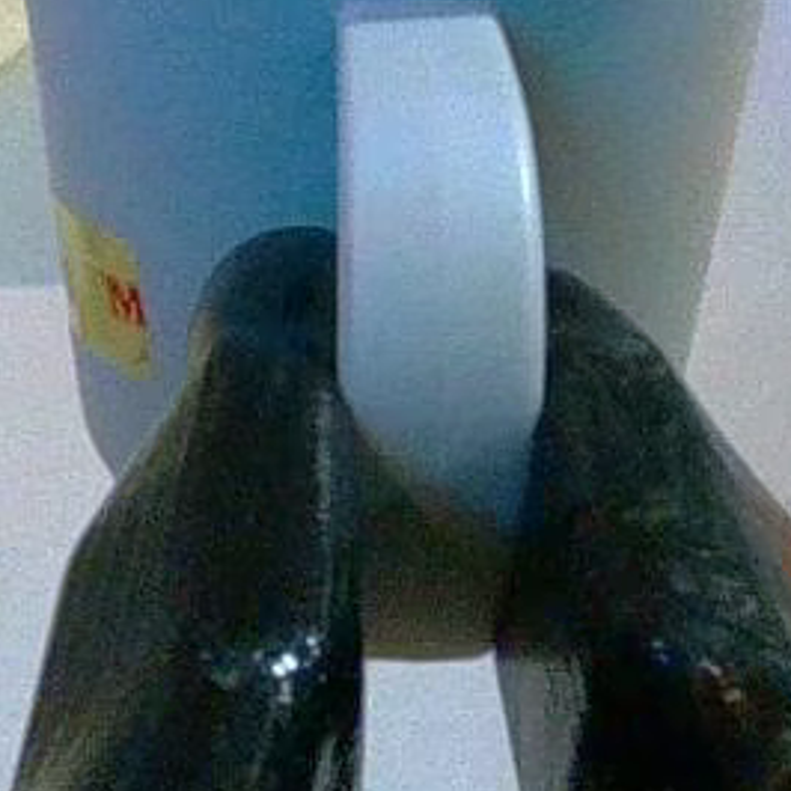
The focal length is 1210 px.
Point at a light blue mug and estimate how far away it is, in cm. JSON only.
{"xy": [396, 31], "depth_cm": 8.4}
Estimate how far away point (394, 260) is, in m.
0.070
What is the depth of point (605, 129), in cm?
10.1
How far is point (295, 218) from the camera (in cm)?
9.9
